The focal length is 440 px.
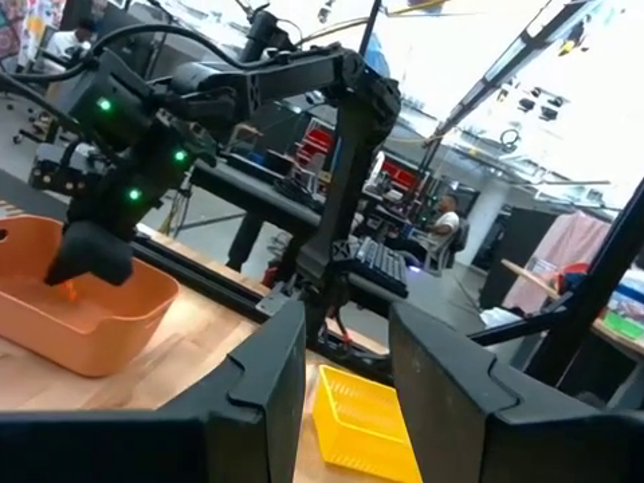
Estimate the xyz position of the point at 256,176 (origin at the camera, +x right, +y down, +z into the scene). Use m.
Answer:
(-0.182, -0.181, 1.208)

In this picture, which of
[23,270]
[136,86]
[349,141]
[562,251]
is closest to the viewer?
[136,86]

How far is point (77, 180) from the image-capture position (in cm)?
38.9

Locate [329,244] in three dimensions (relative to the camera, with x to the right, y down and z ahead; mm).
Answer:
(11, 5, 661)

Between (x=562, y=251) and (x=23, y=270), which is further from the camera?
(x=562, y=251)

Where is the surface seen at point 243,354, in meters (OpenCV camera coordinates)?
(-0.014, 0.020, 0.075)

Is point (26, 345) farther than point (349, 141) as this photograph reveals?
No

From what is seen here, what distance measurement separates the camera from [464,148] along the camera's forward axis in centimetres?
486.2

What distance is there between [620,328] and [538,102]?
10.855ft

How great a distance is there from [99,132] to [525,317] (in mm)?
617

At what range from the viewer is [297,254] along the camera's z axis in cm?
103.5

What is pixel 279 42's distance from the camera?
42.61 inches

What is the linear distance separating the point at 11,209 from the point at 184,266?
97.65 inches

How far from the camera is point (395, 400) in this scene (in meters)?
0.560

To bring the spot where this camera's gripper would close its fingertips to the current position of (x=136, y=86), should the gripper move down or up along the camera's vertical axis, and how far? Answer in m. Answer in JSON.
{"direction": "up", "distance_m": 0.158}

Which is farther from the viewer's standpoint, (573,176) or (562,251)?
(573,176)

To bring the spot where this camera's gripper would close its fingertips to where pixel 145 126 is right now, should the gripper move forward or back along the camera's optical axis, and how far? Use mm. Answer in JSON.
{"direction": "forward", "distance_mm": 280}

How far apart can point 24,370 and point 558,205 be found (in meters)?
5.168

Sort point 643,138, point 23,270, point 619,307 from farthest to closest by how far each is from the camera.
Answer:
1. point 643,138
2. point 619,307
3. point 23,270

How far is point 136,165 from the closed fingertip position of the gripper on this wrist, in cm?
35.5

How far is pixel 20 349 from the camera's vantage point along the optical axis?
40.2 centimetres

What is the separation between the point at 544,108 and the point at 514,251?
1499mm

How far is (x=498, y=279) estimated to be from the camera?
15.728 feet

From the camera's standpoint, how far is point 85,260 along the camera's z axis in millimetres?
365

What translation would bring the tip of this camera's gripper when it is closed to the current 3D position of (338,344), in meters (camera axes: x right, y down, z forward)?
(0.020, 0.149, 0.605)

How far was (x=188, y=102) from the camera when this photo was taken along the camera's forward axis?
40.2 cm

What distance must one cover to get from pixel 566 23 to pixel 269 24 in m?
2.208
